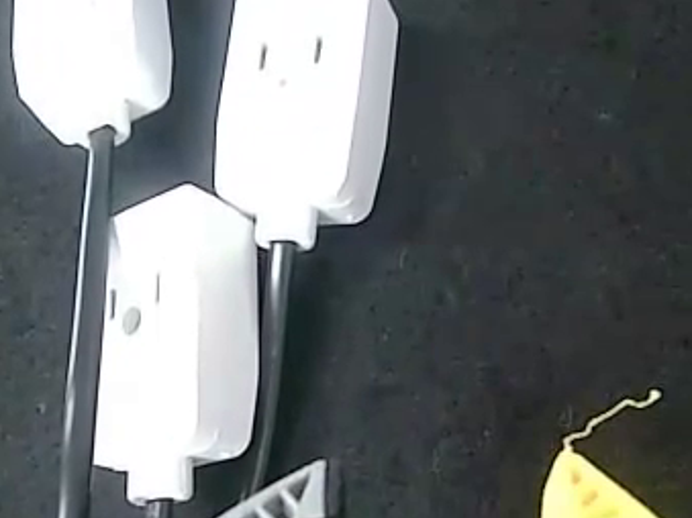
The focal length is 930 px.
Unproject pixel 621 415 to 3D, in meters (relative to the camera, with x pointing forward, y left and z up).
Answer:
(0.153, -0.046, -0.026)

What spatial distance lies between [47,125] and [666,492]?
0.14 m

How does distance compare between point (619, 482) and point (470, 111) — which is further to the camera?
point (470, 111)

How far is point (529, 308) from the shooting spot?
0.17 meters

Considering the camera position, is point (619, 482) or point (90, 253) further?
point (90, 253)

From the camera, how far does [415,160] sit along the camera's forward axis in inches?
7.26

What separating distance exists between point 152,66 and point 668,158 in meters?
0.10

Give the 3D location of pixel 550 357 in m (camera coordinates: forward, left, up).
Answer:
(0.160, -0.036, -0.017)

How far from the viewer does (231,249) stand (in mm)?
172

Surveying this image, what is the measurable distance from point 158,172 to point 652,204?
104 mm

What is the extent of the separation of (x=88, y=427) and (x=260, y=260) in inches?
1.77

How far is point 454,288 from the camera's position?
0.562 ft

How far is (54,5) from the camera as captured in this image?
205mm

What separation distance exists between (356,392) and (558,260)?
4.4 centimetres

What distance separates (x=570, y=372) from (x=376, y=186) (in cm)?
5.4

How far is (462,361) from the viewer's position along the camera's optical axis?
0.17 m

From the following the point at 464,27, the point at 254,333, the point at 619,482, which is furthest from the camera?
the point at 464,27

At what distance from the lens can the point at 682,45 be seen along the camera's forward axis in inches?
6.87

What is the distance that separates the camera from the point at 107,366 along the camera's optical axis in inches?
6.49

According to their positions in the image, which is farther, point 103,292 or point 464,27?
point 464,27

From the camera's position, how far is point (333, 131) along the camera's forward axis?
17.3 cm

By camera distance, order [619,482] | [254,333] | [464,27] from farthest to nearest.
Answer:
[464,27], [254,333], [619,482]

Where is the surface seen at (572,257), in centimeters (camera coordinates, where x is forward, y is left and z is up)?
(16.6, -4.1, 0.0)
